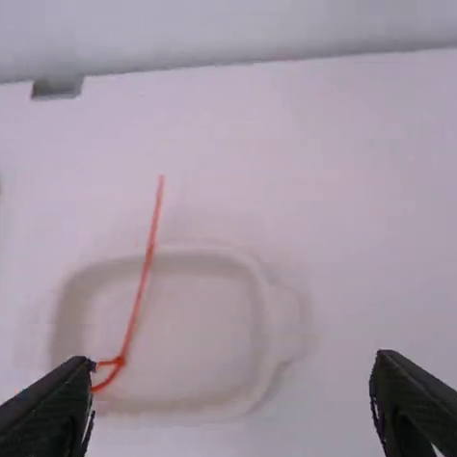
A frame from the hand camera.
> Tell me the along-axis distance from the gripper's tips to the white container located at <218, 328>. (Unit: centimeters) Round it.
21 centimetres
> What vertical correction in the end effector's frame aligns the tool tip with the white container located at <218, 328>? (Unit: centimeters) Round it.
16 centimetres down
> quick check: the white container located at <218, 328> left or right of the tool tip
left
